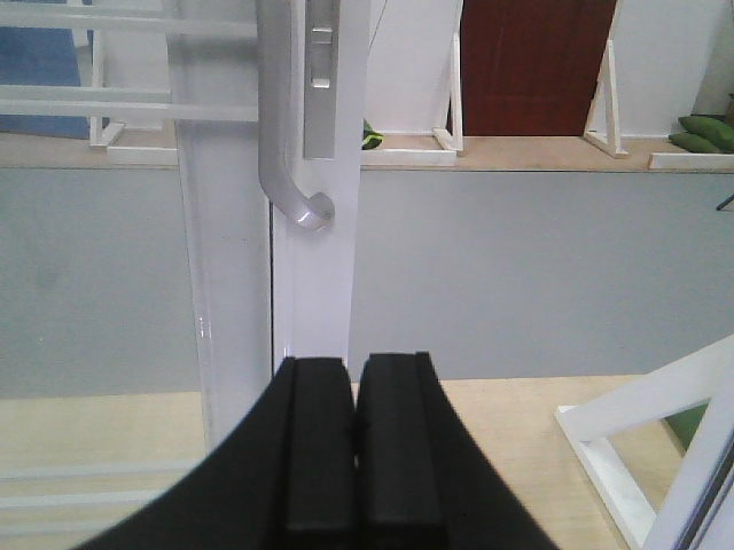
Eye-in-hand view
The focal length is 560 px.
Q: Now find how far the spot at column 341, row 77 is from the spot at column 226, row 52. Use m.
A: 0.092 m
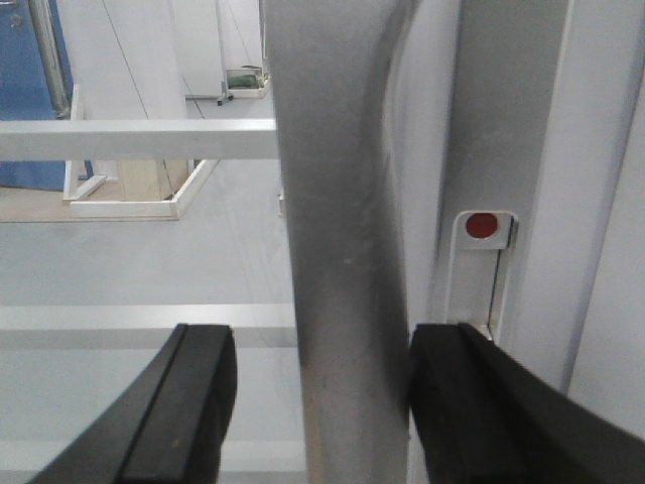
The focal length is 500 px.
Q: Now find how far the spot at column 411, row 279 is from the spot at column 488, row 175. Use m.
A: 0.060 m
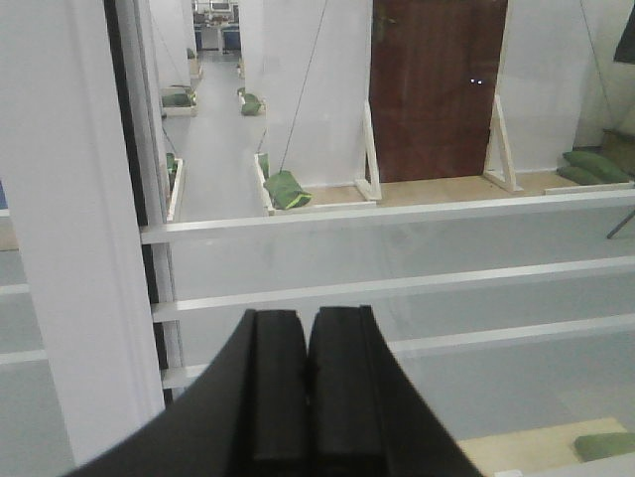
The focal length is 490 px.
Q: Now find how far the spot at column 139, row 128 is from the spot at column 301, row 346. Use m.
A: 0.269 m
